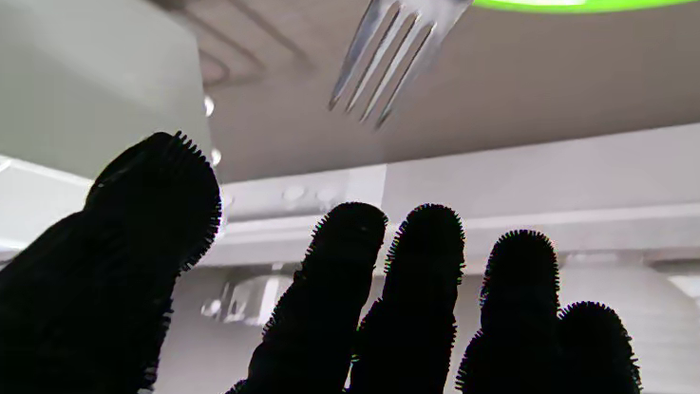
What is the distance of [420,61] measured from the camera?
149 mm

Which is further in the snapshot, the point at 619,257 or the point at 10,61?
the point at 619,257

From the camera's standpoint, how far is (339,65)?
297 millimetres

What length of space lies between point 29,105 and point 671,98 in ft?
1.104

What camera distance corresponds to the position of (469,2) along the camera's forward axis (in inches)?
5.40

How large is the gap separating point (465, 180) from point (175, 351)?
0.327 metres

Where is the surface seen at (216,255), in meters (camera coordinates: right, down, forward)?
(-0.139, 0.060, 0.548)

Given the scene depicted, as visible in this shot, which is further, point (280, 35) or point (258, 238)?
point (258, 238)

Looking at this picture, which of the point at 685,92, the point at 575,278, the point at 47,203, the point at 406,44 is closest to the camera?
the point at 406,44

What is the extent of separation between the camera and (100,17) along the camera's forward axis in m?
0.181

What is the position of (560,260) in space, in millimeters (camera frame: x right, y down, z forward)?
(147, 43, 362)

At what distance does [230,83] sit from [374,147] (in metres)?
0.149

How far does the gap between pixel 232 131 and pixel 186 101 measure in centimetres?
21.8

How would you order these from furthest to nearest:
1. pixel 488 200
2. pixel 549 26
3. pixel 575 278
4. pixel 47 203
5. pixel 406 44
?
pixel 488 200 → pixel 575 278 → pixel 549 26 → pixel 47 203 → pixel 406 44

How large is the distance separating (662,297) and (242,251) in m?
0.365

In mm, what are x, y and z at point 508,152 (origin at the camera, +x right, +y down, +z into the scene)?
(128, -36, 415)

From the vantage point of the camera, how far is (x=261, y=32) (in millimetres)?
266

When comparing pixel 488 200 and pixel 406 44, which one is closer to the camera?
pixel 406 44

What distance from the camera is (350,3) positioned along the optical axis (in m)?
0.237

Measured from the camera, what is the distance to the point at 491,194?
0.411 m

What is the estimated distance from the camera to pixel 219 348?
495mm

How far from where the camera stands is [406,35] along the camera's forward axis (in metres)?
0.143

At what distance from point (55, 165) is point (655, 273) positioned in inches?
13.23
